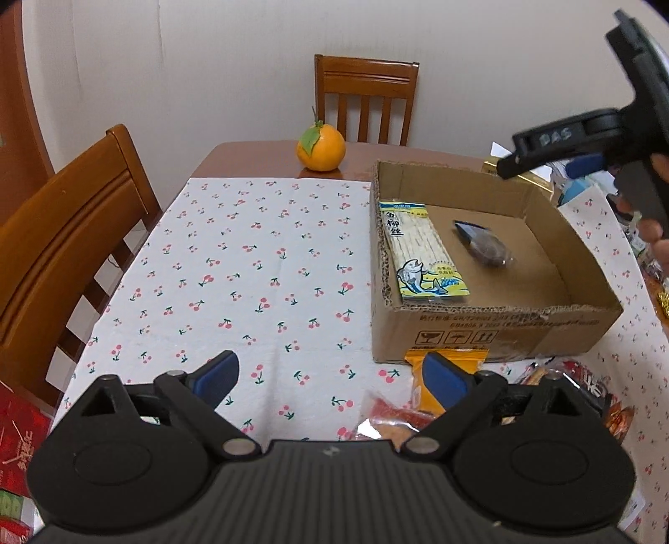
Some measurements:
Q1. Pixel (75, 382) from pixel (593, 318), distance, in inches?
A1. 19.4 in

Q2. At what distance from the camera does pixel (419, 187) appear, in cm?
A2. 40.0 cm

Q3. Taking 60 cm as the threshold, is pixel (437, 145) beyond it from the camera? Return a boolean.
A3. true

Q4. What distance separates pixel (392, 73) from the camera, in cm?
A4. 94.0 cm

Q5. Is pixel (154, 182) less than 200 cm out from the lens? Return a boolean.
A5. true

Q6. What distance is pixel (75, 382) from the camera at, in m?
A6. 0.216 m

